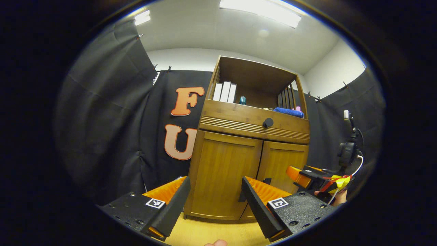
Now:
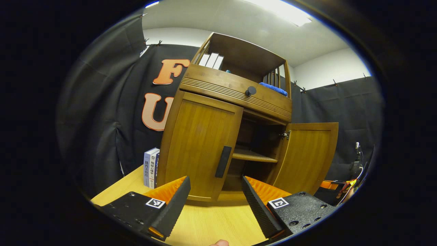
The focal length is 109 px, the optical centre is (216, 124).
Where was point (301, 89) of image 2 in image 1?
[316, 99]
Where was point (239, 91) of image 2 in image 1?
[257, 124]
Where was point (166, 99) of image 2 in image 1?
[187, 130]
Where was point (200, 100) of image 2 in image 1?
[220, 138]
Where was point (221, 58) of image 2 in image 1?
[234, 87]
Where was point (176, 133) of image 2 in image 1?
[201, 169]
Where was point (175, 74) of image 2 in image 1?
[192, 104]
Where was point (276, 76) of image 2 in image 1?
[290, 92]
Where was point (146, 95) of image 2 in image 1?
[166, 126]
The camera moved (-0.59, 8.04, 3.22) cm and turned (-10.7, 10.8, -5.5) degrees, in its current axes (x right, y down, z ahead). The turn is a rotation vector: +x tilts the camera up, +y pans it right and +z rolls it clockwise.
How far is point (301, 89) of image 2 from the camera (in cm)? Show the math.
In image 1: (316, 99)
Lens distortion: too large to triangulate
Depth ≈ 104.7 cm
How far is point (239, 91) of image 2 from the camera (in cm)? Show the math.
In image 1: (257, 124)
Lens distortion: too large to triangulate
Depth ≈ 42.3 cm
